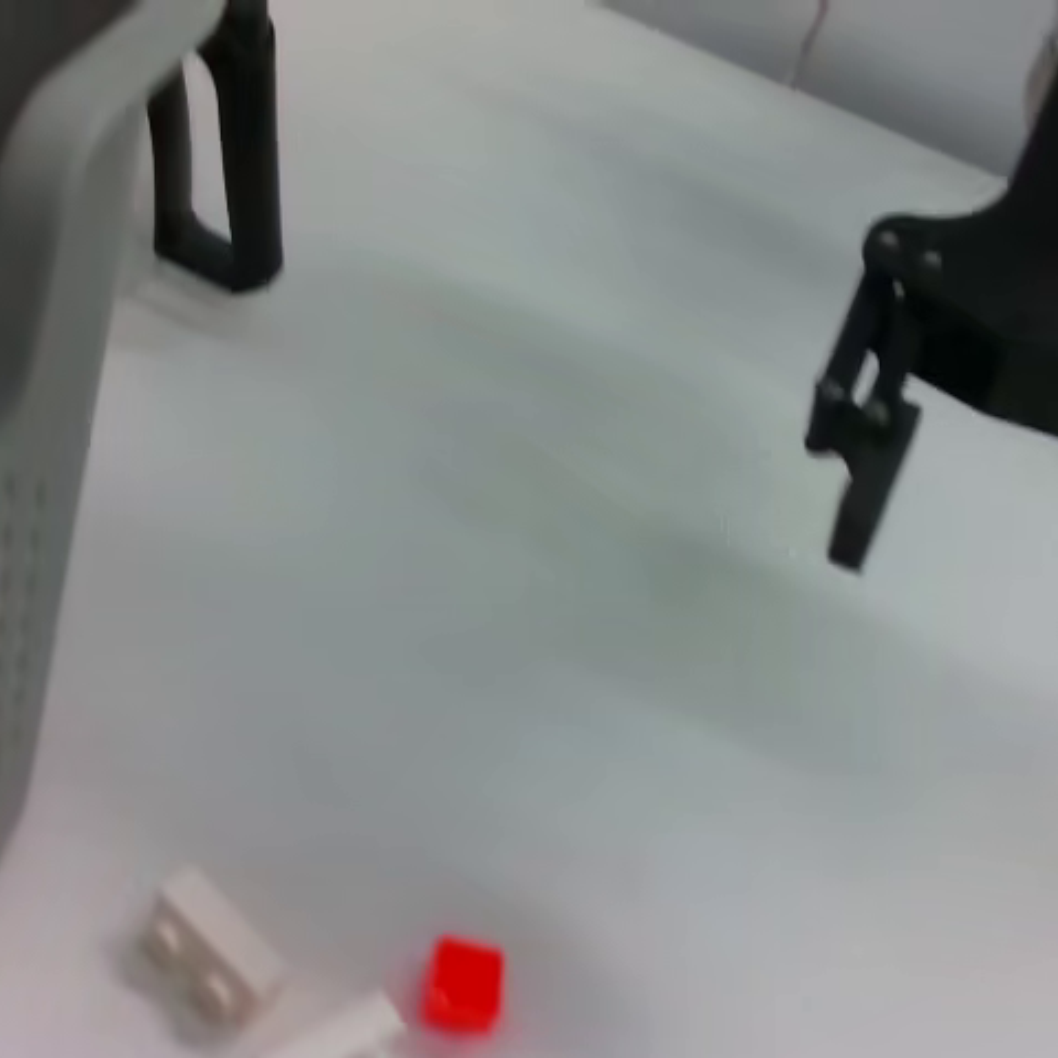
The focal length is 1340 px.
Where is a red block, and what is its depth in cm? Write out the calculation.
Location: (461, 986)
Edge pixels: (427, 978), (500, 995)
Size in pixels = √((500 - 427)² + (995 - 978)²) = 75 px
Real size ≈ 1.7 cm
Distance = focal length · real size / size in pixels = 1340 · 1.7 / 75 = 30.4 cm
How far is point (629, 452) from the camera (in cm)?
46.7
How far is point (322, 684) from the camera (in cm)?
35.6
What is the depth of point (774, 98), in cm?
72.2
